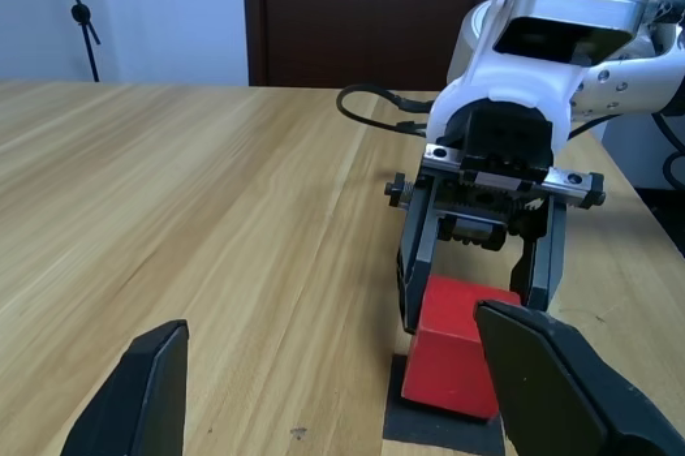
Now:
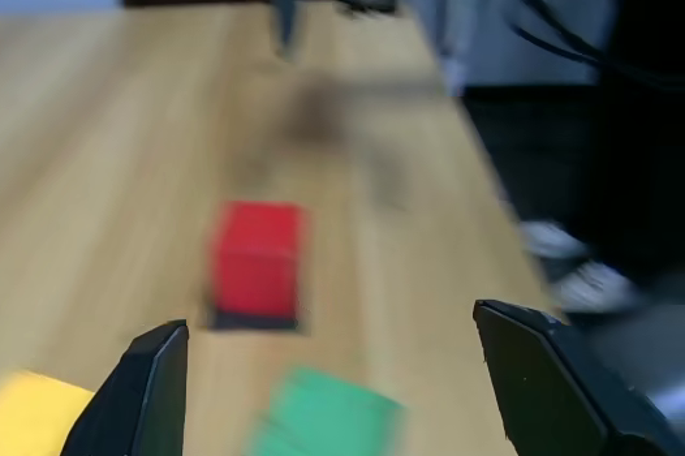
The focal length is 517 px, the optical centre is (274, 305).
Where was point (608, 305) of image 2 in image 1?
out of view
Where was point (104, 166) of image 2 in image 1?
[264, 238]
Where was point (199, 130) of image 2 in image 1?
[361, 212]
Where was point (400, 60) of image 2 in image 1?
[572, 159]
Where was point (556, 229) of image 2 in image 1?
out of view
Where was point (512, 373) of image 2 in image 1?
on the gripper
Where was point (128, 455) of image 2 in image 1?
on the gripper
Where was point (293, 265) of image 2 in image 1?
hidden
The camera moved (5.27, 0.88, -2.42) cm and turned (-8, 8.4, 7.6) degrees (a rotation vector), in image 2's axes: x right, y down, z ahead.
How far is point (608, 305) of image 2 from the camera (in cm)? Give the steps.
Match in image 1: out of view, so can't triangulate
Estimated depth ~ 113.9 cm
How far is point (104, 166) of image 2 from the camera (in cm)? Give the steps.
Match in image 1: (264, 238)
Lens distortion: small
With the camera's turn undone = (264, 238) rotated by (8, -8.4, -7.6) degrees = (172, 168)
Shift in x = 172 - 104 = 68 px
Pixels from centre = 172 - 274 = -102 px
Depth = (focal length * move right - pixels from centre * move ahead) / shift = (517 * 5.27 - (-102) * (-2.42)) / 68 = (2724.59 - 246.84) / 68 = 2477.75 / 68 = 36.4 cm
